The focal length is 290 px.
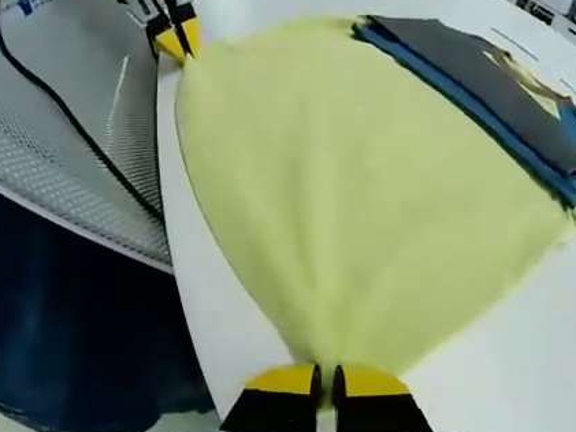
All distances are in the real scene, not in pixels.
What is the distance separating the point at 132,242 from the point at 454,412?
7.16 inches

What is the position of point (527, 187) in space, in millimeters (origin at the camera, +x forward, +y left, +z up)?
(155, -169, 22)

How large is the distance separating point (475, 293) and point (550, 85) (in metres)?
0.384

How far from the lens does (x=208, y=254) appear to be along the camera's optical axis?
15.2cm

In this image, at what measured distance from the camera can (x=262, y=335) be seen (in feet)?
0.414

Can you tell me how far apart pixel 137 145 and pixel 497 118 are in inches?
11.59

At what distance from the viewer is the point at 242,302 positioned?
0.136 meters

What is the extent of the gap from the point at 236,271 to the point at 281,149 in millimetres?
82

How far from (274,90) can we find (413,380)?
8.66 inches

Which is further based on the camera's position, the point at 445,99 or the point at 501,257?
the point at 445,99

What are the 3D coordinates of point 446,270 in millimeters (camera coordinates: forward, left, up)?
(129, -79, -27)

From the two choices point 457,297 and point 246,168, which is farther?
point 246,168

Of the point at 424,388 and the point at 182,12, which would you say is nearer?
the point at 424,388

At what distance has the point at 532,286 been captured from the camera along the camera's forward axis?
0.115 m

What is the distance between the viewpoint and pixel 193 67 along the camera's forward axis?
0.256 m

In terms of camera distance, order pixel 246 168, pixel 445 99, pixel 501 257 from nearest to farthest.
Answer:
pixel 501 257, pixel 246 168, pixel 445 99

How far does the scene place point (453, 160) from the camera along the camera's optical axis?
0.169m

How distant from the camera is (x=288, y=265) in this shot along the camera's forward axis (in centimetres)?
14.1

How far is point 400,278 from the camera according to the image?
13.0 cm

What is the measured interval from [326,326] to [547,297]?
5.04 inches

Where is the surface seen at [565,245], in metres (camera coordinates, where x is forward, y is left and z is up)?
(0.125, -0.181, -0.018)

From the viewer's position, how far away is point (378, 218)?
15.0 centimetres

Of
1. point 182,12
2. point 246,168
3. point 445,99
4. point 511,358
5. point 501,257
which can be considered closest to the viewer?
point 511,358
